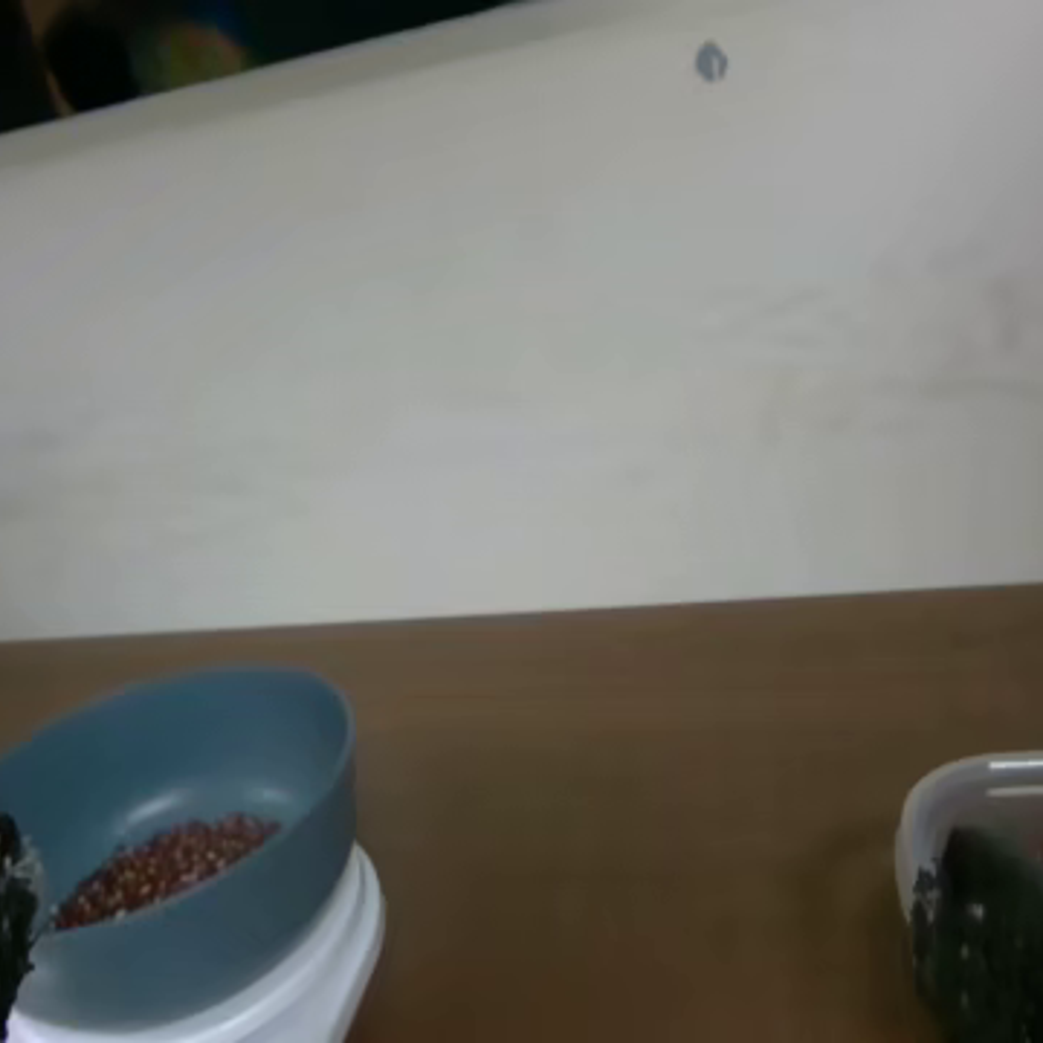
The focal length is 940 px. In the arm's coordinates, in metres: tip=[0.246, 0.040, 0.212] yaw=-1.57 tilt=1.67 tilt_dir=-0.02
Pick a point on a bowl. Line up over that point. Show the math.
Bowl: at (215, 743)
Spot straight below the gripper: below the picture
Error right in the picture ≈ -0.157 m
Error up in the picture ≈ 0.301 m
Picture right, in the arm's axes = (cos(yaw), sin(yaw)) = (cos(-1.57), sin(-1.57)) = (0.001, -1.000)
Picture up, in the arm's axes = (-sin(yaw), cos(yaw)) = (1.000, 0.001)
Move = error right × picture right + error up × picture up = -0.157 × (0.001, -1.000) + 0.301 × (1.000, 0.001) = (0.301, 0.157) m
New position = tip + move = (0.246, 0.040) + (0.301, 0.157) = (0.547, 0.197) m
Length of the move = √(0.301² + 0.157²) = 0.339 m
Lined up to begin with (within 0.02 m)? 0.339 ≥ 0.02, so no
